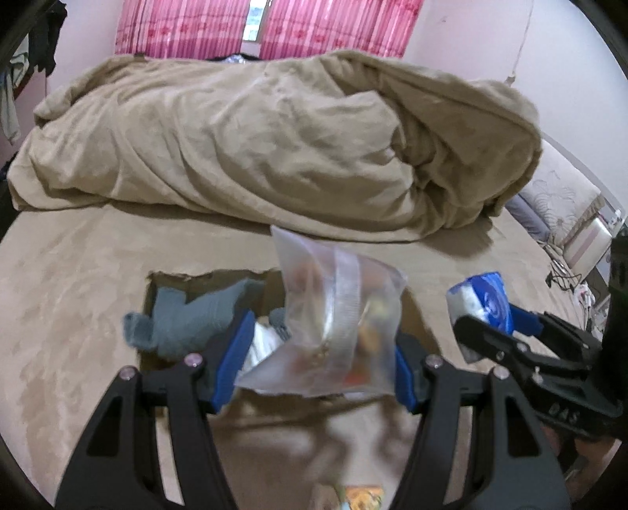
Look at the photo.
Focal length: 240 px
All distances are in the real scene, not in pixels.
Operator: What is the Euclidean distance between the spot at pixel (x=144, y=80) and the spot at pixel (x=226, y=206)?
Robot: ~0.349 meters
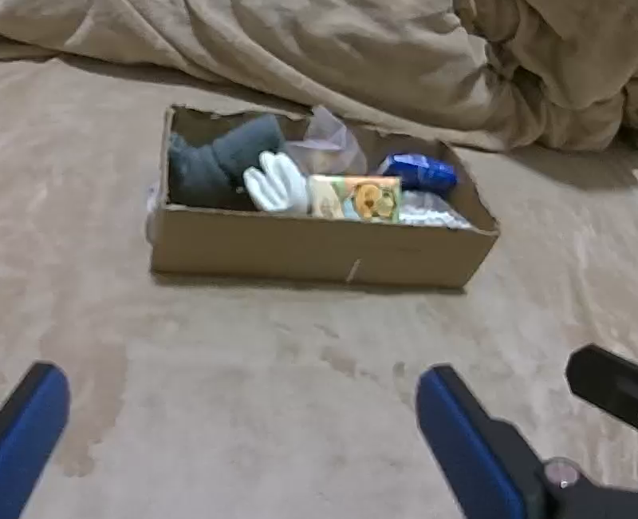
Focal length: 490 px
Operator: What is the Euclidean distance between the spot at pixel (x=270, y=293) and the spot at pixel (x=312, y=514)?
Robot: ~0.155 meters
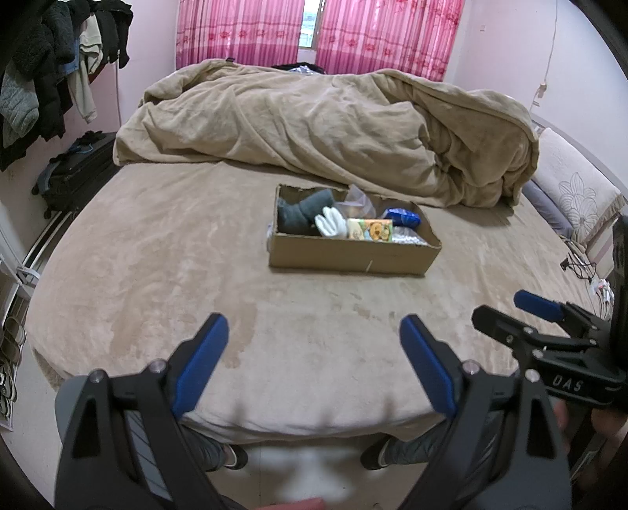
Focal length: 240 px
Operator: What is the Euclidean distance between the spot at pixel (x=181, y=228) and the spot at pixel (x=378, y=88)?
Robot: ~0.644 meters
